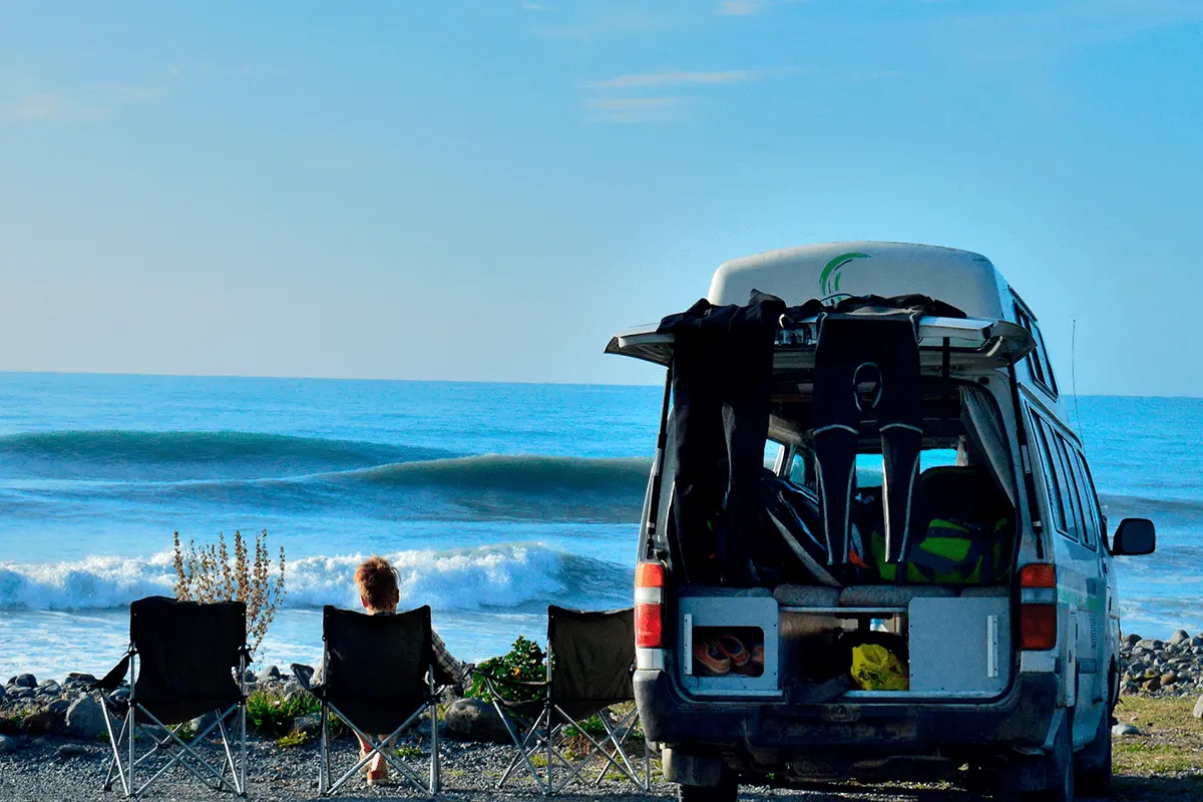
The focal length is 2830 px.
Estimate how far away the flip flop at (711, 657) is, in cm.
969.5
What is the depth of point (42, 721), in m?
15.13
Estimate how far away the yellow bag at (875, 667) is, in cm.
973.4
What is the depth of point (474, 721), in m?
15.73
